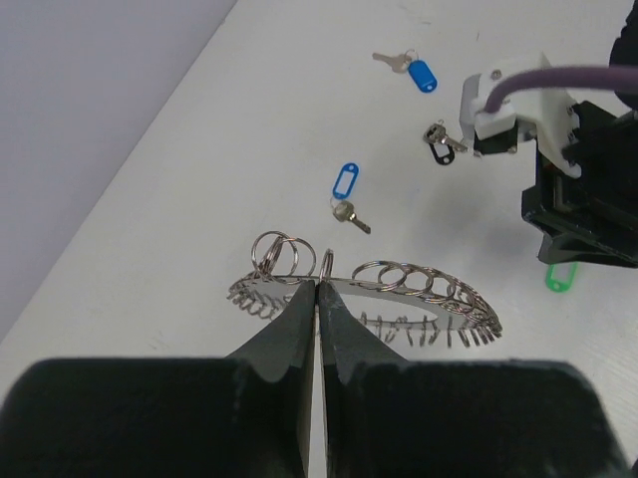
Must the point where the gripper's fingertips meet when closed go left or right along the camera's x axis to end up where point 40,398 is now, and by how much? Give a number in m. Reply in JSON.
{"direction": "left", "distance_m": 0.021}

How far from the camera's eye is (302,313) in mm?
110

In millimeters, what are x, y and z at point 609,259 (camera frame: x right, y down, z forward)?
(209, 10, 280)

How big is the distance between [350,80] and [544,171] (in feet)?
1.09

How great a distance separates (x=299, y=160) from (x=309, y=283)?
37.7 centimetres

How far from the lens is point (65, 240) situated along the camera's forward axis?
584 millimetres

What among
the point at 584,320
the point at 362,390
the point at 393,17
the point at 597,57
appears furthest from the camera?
the point at 393,17

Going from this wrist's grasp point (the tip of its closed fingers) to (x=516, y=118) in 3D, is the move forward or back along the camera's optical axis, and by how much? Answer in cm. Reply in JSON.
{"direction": "forward", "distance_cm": 5.9}

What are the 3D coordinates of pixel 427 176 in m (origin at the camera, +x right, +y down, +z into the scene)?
(0.122, -0.079, 0.449)

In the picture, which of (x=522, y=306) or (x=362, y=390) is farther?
(x=522, y=306)

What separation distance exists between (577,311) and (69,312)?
643 millimetres

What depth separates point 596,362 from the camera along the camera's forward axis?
0.36 m

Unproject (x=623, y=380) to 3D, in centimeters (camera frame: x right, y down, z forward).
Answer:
(27.9, 12.5, 35.7)

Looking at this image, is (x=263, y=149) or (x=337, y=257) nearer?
(x=337, y=257)

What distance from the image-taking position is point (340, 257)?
0.46 m

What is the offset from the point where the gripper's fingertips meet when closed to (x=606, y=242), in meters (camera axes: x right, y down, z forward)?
(0.183, -0.019, 0.096)

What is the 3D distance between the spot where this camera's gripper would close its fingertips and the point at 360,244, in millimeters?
310

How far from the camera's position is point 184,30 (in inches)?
21.79

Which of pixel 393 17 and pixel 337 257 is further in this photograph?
pixel 393 17

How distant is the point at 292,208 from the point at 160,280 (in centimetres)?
20.5

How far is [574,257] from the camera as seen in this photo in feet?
0.99

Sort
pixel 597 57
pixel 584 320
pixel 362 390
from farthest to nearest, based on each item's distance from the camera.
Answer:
1. pixel 597 57
2. pixel 584 320
3. pixel 362 390

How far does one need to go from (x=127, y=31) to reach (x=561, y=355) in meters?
0.62

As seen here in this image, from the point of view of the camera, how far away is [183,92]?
58.4 cm

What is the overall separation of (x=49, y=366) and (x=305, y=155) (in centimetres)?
48.2

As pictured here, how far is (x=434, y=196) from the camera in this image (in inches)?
17.40

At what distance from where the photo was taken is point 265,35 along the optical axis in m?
0.56
